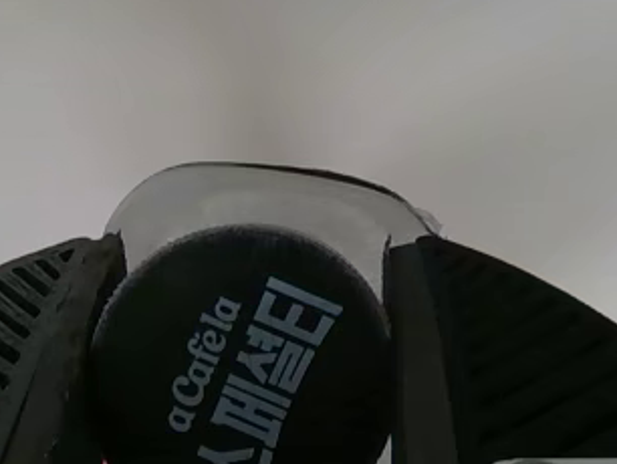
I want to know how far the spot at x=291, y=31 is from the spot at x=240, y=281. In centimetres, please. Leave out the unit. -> 25.9
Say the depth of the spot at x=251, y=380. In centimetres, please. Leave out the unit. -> 9.7
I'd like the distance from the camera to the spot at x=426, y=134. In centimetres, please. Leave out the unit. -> 33.1
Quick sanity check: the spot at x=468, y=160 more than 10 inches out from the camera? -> yep
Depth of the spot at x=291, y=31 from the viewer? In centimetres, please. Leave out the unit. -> 33.8
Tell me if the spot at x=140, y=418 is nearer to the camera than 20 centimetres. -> yep
